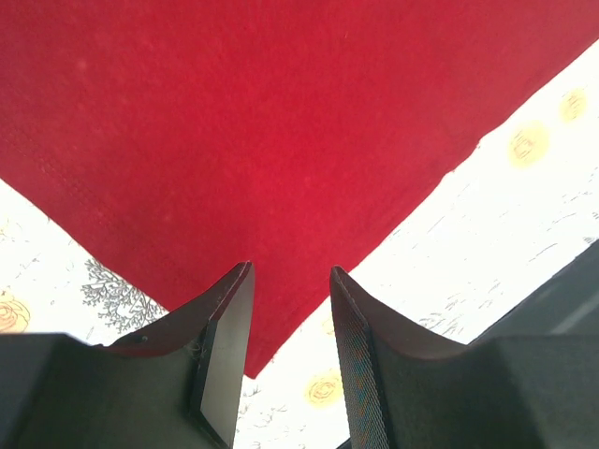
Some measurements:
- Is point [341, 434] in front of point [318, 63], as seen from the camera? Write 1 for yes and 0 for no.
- 0
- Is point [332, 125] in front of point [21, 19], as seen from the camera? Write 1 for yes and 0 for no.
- 0
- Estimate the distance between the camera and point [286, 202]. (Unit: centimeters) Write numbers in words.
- Twenty-one centimetres.
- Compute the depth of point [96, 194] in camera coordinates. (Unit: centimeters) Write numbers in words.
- Eighteen centimetres.
